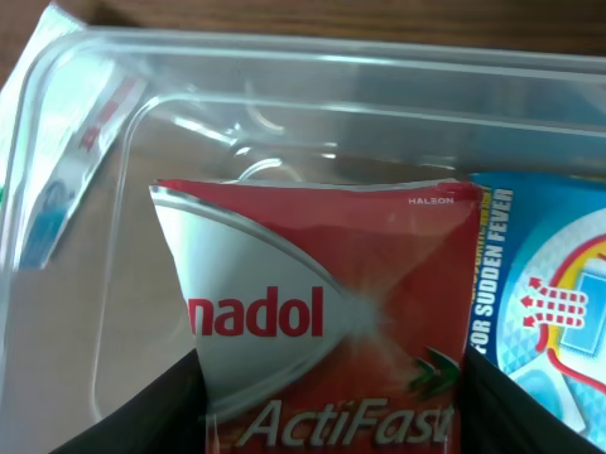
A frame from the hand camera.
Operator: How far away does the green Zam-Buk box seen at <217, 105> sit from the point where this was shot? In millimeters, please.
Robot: Not in this picture
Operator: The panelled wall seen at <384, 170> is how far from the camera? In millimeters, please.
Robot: Panelled wall not found
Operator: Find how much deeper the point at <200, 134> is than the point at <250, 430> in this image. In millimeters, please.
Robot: 131
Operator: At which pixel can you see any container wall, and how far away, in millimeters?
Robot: <63, 252>, 225 mm
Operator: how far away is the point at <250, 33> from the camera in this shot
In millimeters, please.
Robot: 201
